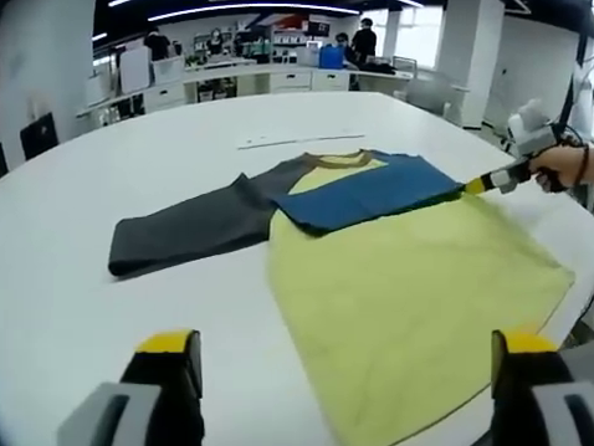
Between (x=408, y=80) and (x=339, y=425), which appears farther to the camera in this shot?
(x=408, y=80)

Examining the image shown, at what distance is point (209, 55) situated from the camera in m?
4.418

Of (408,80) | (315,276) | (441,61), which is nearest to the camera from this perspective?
(315,276)

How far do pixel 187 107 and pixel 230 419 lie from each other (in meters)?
1.010

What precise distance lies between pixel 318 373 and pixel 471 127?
4887 mm

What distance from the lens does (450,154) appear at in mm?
521

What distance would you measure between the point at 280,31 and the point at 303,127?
6147mm

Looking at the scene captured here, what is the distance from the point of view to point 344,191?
35.9cm

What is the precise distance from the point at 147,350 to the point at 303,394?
0.408 ft

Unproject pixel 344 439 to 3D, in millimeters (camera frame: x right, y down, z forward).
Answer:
(24, 146, 130)

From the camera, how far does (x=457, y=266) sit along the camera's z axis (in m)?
0.248

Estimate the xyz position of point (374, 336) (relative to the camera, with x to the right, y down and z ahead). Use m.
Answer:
(0.061, 0.094, 0.195)

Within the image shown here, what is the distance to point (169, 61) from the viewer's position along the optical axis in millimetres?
1703

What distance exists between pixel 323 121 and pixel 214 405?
676 mm

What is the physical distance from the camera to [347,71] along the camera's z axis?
2.243 m

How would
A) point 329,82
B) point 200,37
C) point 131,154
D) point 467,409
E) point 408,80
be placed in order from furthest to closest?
point 200,37 > point 408,80 > point 329,82 > point 131,154 > point 467,409

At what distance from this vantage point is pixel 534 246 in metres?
0.263

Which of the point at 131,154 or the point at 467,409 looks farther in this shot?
the point at 131,154

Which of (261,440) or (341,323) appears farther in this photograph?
(341,323)

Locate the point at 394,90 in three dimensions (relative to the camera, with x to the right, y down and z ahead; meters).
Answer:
(1.099, -1.597, 2.671)

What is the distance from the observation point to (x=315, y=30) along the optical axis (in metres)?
4.279

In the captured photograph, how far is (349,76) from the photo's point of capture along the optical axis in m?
2.401

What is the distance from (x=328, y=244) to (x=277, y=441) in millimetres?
203
